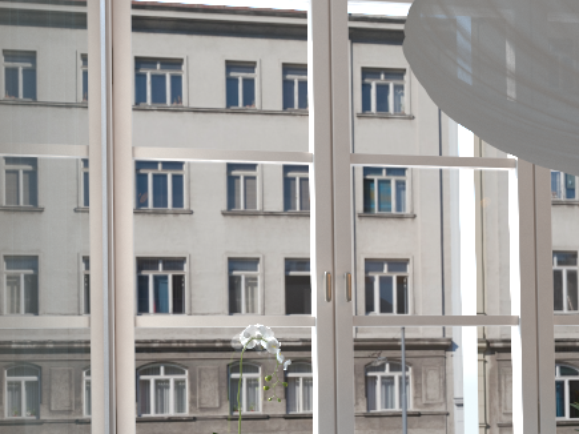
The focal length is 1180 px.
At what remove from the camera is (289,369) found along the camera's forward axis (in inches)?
2319

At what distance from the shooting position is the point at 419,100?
194ft

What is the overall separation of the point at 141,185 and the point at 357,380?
1489cm

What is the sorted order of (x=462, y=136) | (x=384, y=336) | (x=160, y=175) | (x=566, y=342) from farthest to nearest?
(x=160, y=175), (x=384, y=336), (x=566, y=342), (x=462, y=136)

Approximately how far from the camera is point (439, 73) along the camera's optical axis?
5.26ft

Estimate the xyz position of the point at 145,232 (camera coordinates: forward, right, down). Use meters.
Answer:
(61.44, -7.25, 0.86)

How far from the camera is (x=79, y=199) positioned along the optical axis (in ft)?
5.60

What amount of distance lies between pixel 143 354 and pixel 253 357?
5693 millimetres

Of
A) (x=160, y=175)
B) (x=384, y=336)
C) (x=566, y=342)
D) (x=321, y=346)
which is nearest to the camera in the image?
(x=321, y=346)

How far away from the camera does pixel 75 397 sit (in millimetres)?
1514

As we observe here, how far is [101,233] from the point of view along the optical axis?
275 centimetres

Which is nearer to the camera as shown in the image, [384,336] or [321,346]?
[321,346]

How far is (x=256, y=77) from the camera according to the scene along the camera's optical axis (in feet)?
201

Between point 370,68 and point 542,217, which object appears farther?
point 370,68

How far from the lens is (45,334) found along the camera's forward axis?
1.06 m

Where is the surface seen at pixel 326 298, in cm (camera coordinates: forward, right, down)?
(375, 12, 26)

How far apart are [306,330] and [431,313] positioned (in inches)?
252

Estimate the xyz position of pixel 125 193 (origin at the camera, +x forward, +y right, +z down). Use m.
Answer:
(3.77, -0.50, -0.07)

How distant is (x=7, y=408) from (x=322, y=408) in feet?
10.0

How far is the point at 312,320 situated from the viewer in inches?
150

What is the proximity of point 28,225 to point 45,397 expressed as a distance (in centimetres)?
20

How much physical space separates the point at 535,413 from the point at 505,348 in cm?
5113

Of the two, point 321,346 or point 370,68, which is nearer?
point 321,346
